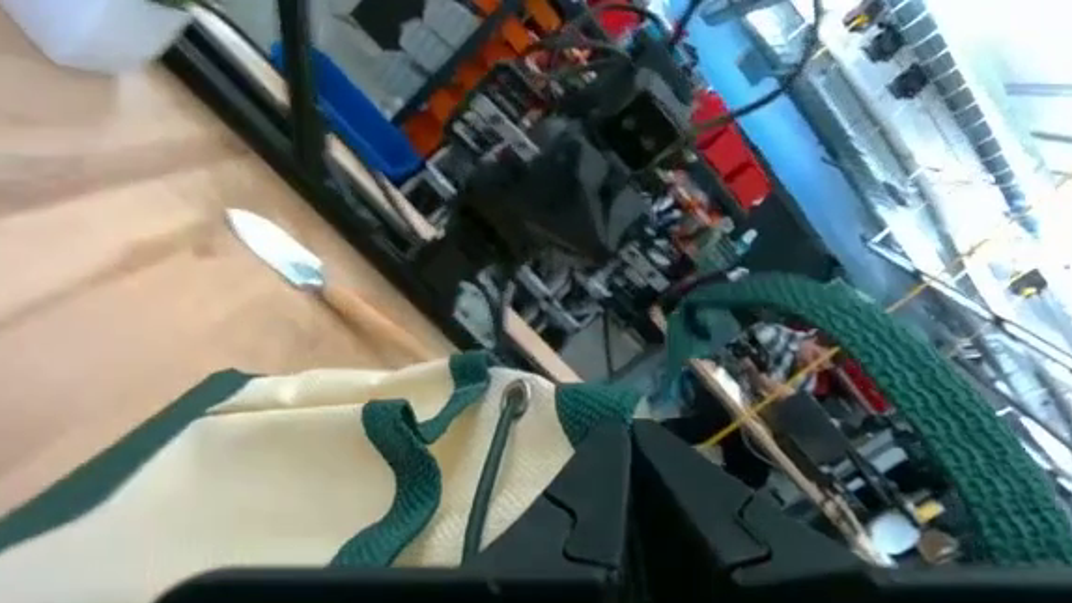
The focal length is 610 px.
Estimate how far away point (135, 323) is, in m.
0.299
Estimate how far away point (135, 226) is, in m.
0.341
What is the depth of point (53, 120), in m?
0.342
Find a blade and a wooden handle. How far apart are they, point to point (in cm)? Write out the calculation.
Blade: pixel (269, 241), depth ≈ 42.9 cm
Wooden handle: pixel (361, 314), depth ≈ 45.0 cm
Offset across the image ≈ 7.7 cm
Depth offset = 45.0 - 42.9 = 2.1 cm
Total distance = sqrt(offset across the image^2 + depth offset^2) = sqrt(7.7^2 + 2.1^2) = 8.0 cm
